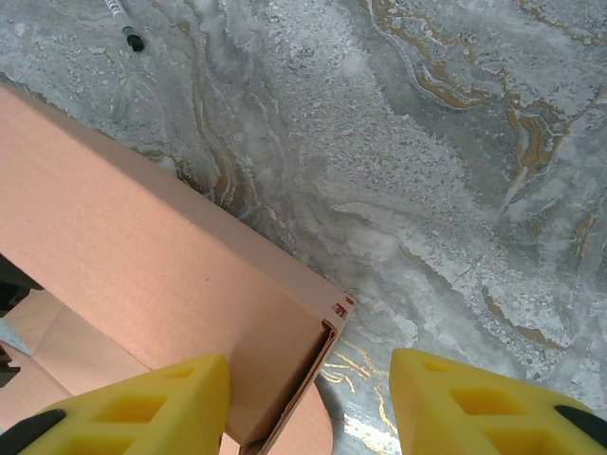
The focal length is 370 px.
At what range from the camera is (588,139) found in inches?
6.14

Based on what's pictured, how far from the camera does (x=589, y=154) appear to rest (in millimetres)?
156

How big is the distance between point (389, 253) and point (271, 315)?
102mm

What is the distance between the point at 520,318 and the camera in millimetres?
162

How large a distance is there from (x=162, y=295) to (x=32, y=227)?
0.144ft

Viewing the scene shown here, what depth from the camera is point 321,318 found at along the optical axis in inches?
3.70

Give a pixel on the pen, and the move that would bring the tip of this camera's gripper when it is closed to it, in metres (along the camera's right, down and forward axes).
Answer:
(124, 23), offset (-0.118, -0.169, 0.146)

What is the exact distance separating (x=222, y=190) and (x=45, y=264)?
121 mm

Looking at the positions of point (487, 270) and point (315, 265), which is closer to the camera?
point (487, 270)

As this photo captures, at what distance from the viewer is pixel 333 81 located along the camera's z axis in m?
0.194

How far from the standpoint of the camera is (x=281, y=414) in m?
0.095

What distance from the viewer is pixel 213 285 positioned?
9.7 cm

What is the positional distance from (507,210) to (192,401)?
154 millimetres

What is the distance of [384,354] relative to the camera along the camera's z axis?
182mm

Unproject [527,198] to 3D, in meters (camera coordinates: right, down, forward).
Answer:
(0.099, -0.013, 0.163)

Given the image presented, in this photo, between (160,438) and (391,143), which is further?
(391,143)

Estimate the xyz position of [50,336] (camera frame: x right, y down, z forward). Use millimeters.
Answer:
(-169, 72, 243)

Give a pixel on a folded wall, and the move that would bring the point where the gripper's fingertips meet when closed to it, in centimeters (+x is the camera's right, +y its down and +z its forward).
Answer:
[143,257], offset (-4.4, -2.7, 0.6)

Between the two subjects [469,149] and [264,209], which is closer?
[469,149]
